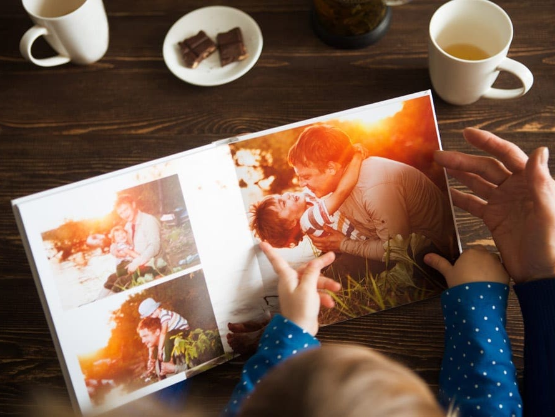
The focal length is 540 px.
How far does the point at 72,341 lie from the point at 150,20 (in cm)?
46

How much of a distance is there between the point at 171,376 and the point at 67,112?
39 cm

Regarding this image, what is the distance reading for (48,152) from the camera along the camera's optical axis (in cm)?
73

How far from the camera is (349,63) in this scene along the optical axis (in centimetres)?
74

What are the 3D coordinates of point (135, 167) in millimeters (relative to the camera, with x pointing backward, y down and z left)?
(-595, -45, 156)

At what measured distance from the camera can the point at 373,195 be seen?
633mm

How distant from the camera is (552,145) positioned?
0.69 meters

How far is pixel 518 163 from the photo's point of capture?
623 mm

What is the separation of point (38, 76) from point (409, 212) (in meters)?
0.54

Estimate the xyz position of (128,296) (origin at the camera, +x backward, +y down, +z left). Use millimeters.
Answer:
(-604, 98, 167)

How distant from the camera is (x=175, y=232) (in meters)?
0.61

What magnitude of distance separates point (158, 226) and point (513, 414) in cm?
43

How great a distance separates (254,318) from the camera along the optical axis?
2.07 feet

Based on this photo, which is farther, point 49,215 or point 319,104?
point 319,104

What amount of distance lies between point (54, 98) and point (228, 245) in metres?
0.35

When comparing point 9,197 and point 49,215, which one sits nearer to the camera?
point 49,215

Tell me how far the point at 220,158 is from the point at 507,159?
0.34 m

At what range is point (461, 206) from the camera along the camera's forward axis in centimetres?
67

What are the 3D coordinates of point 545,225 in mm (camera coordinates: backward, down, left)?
(-575, 18, -289)

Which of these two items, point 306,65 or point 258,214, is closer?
point 258,214

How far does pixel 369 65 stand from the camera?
742 millimetres
